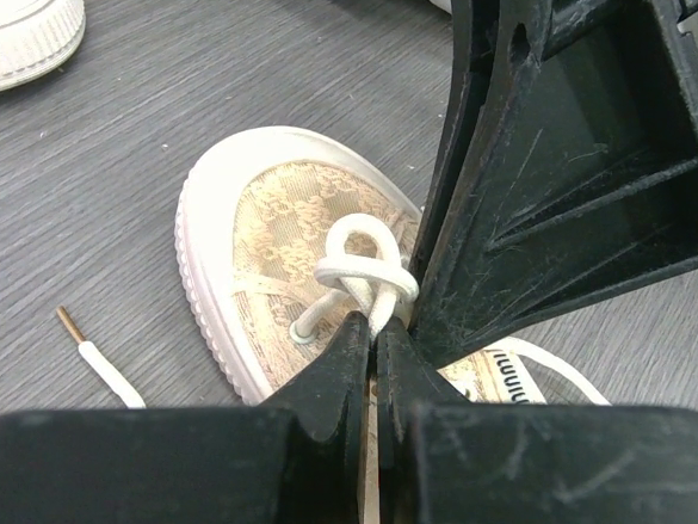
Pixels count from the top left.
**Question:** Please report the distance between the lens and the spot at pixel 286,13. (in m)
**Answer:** Looks like 0.313 meters.

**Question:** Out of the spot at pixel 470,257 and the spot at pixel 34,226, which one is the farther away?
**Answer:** That's the spot at pixel 34,226.

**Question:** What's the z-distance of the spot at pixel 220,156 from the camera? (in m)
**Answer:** I'd estimate 0.190 meters.

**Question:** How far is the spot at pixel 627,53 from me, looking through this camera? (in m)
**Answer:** 0.103 meters from the camera.

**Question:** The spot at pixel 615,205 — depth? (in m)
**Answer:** That's 0.120 meters.

